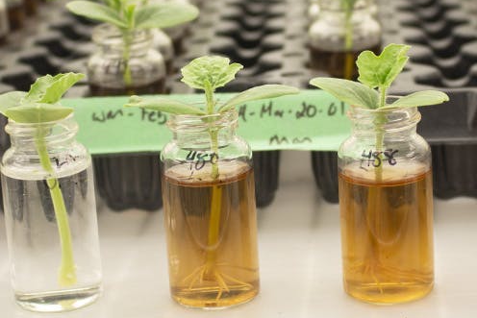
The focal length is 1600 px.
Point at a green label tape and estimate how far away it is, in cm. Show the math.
Pixel: (255, 122)
Edges: (79, 125), (347, 122)
Span in pixels = sqrt((347 - 79)^2 + (125 - 122)^2) = 268 px
Physical span: about 15.1 cm
Distance = focal length * physical span / span in pixels = 1600 * 15.1 / 268 = 90.1 cm
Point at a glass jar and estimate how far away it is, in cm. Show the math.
Pixel: (385, 207)
Edges: (383, 112), (389, 303)
Span in pixels = sqrt((389 - 383)^2 + (303 - 112)^2) = 191 px
Physical span: about 9.5 cm
Distance = focal length * physical span / span in pixels = 1600 * 9.5 / 191 = 79.6 cm
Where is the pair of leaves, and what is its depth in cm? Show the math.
Pixel: (212, 82)
Edges: (131, 97), (294, 87)
Span in pixels = sqrt((294 - 131)^2 + (97 - 87)^2) = 163 px
Physical span: about 8.0 cm
Distance = focal length * physical span / span in pixels = 1600 * 8.0 / 163 = 78.5 cm
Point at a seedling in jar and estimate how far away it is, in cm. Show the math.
Pixel: (211, 113)
Edges: (213, 58), (216, 300)
Span in pixels = sqrt((216 - 213)^2 + (300 - 58)^2) = 242 px
Physical span: about 11.9 cm
Distance = focal length * physical span / span in pixels = 1600 * 11.9 / 242 = 78.7 cm
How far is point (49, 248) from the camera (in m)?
0.812
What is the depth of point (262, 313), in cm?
79.8
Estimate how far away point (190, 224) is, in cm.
79.5
